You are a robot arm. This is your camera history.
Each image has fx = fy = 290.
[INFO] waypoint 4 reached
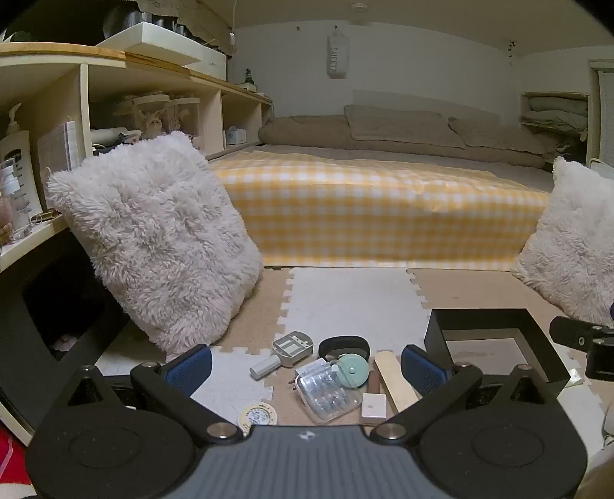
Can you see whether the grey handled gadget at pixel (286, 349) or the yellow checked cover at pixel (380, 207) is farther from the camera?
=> The yellow checked cover
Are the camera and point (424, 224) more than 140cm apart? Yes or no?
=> No
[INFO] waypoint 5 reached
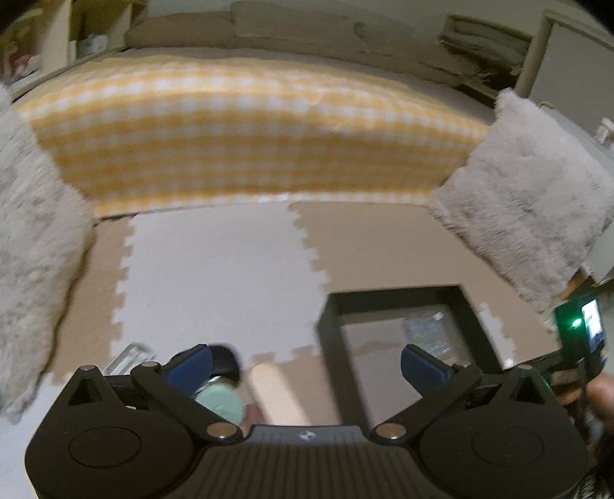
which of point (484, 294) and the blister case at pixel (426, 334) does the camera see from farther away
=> Point (484, 294)
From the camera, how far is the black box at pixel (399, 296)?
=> 33.7cm
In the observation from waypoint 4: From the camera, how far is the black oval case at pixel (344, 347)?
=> 42.2cm
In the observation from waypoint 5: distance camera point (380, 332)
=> 35.5cm
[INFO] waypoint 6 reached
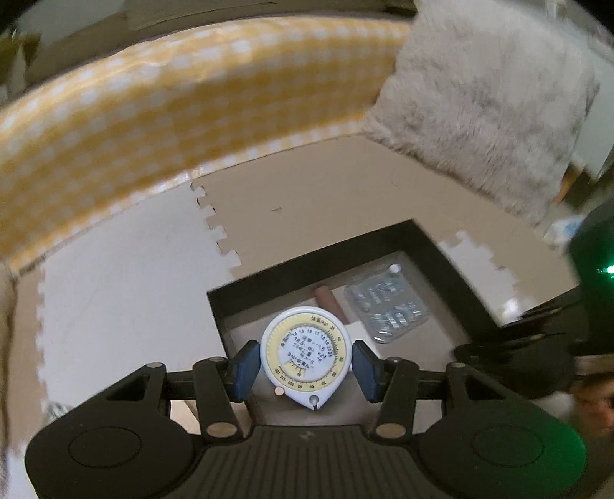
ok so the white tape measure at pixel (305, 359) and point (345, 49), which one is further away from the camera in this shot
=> Point (345, 49)
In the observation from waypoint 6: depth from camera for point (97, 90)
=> 20.3cm
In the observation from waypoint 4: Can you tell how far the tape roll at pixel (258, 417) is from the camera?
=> 32.5cm
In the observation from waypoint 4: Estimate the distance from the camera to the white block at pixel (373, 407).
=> 32.7cm
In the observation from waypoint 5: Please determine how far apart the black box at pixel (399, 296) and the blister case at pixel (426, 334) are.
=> 7.9cm
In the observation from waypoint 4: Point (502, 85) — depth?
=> 141.9cm
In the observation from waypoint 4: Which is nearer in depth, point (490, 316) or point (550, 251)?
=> Point (490, 316)
